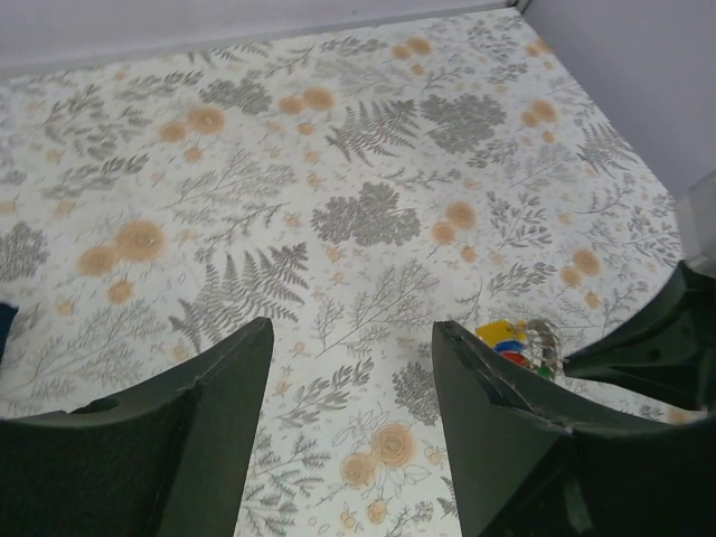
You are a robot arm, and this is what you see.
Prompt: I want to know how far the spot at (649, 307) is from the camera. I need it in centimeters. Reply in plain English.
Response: From the lens, the spot at (649, 307) is about 25.3 cm away.

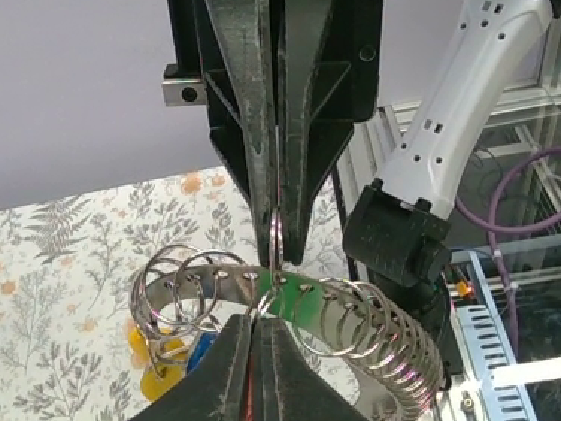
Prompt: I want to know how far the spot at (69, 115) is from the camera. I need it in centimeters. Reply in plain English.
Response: From the lens, the spot at (69, 115) is about 79.5 cm away.

